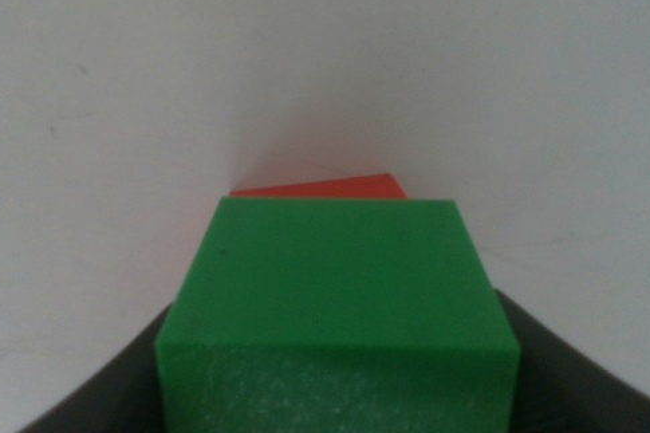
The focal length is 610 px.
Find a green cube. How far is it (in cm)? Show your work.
Pixel: (338, 333)
Opposite edges: (168, 315), (503, 315)
Size in pixels = 503 - 168 = 335 px
Real size ≈ 5.5 cm
Distance from the camera = focal length * real size / size in pixels = 610 * 5.5 / 335 = 10.0 cm
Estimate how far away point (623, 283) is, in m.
0.200
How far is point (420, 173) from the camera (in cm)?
18.3
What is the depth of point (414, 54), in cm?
17.4
